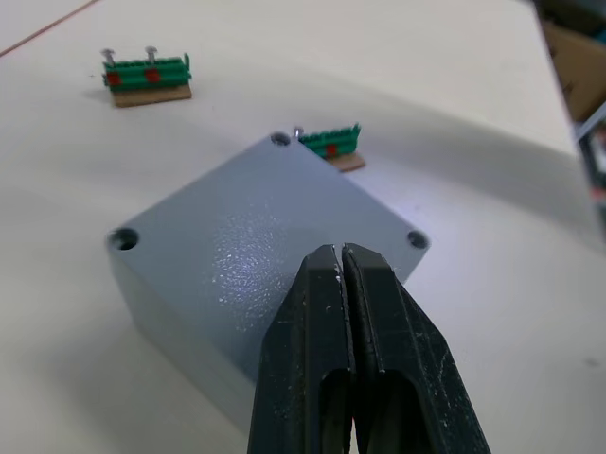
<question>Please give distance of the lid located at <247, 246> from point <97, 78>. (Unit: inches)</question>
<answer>7.4</answer>
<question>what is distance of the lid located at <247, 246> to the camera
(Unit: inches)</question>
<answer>4.3</answer>
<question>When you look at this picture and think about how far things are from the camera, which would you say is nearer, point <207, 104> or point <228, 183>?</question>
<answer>point <228, 183></answer>
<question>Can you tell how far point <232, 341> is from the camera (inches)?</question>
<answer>3.6</answer>
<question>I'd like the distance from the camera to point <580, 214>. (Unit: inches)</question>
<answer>10.1</answer>
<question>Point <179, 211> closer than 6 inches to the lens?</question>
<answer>yes</answer>
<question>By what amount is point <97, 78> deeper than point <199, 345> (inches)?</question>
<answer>5.1</answer>
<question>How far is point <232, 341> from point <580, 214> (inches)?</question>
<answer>10.7</answer>
